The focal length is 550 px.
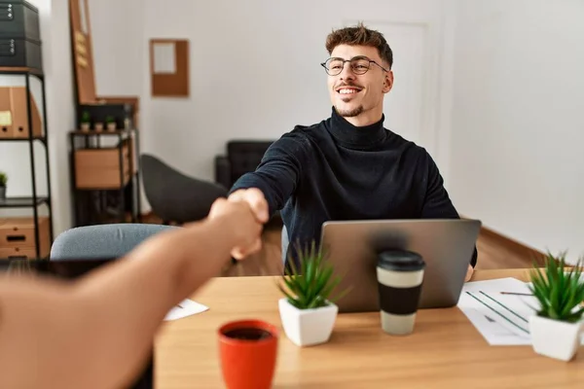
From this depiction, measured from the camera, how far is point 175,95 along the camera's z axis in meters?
6.30

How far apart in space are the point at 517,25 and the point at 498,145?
1077 mm

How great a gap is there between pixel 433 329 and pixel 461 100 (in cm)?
542

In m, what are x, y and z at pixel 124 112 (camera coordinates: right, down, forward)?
(-1.37, -0.67, 4.53)

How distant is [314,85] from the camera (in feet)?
21.4

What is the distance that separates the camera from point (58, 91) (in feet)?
12.8

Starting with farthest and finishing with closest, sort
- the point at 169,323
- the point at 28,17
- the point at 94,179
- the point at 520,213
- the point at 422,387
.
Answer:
the point at 520,213
the point at 94,179
the point at 28,17
the point at 169,323
the point at 422,387

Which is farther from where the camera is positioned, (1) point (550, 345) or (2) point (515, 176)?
(2) point (515, 176)

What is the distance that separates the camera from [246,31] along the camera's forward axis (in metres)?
6.32

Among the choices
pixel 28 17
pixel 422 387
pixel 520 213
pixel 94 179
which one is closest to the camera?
pixel 422 387

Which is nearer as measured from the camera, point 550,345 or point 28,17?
point 550,345

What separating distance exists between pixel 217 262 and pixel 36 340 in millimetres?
269

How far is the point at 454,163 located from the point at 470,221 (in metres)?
5.56

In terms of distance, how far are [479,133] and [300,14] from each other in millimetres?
2421

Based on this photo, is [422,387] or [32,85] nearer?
[422,387]

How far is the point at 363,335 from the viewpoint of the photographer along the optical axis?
1.10 meters

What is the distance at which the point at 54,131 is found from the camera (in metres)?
3.78

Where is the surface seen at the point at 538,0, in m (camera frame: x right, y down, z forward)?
(2.01, -1.58, 4.52)

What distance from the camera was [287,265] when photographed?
1442 mm

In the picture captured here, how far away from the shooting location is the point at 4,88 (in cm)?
341

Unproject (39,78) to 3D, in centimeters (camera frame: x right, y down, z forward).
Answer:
(-169, -78, 370)

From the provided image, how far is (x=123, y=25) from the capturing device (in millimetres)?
5715

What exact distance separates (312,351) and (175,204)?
3.59 meters
